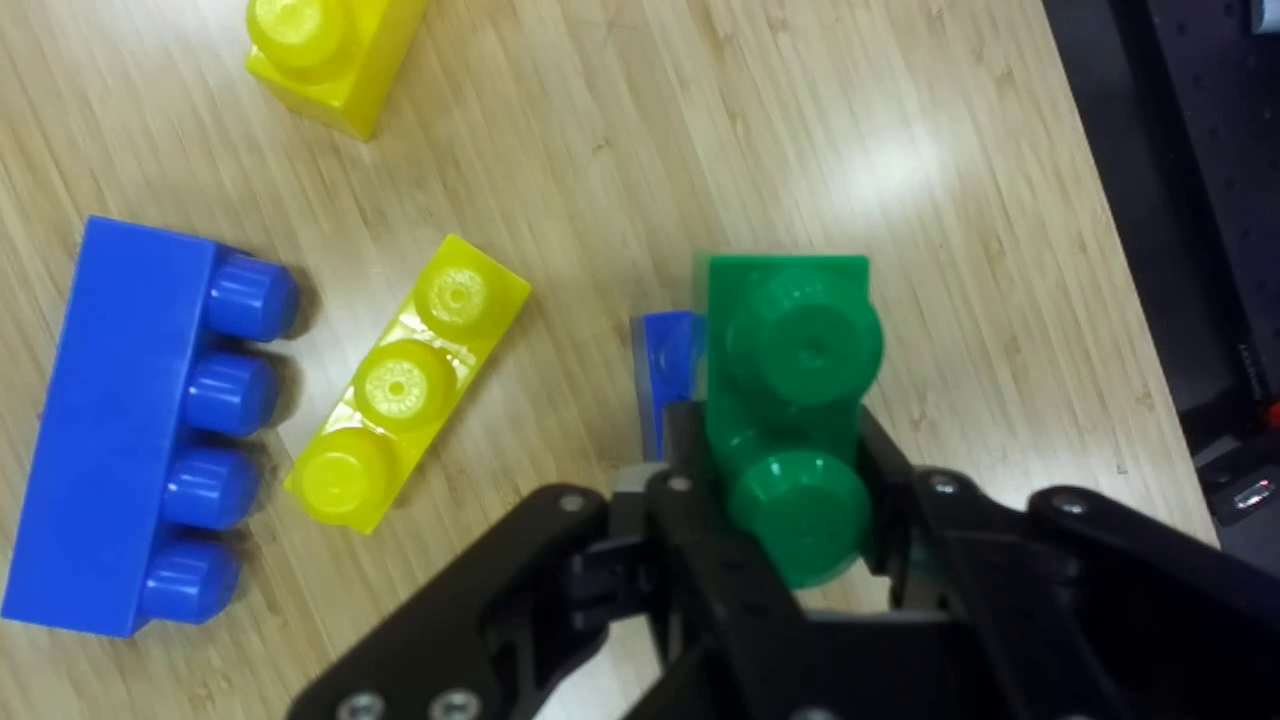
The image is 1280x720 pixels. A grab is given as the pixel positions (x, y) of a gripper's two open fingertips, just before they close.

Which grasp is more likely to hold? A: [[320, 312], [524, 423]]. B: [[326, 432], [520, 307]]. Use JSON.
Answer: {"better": "A", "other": "too_narrow"}

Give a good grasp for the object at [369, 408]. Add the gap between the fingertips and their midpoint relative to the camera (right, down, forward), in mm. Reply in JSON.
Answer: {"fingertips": [[343, 336], [485, 425]], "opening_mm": 53, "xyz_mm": [-73, 6, 239]}

